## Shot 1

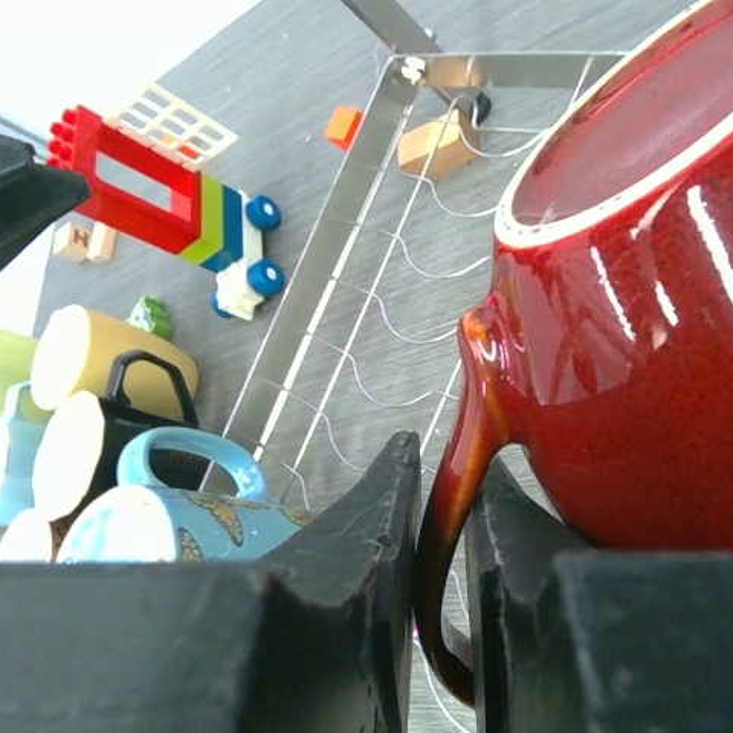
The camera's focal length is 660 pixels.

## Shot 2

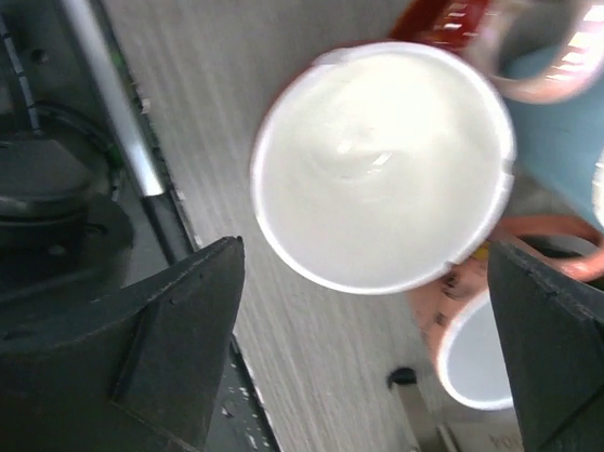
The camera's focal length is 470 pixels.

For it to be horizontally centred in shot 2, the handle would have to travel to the left.
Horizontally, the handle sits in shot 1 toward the left.
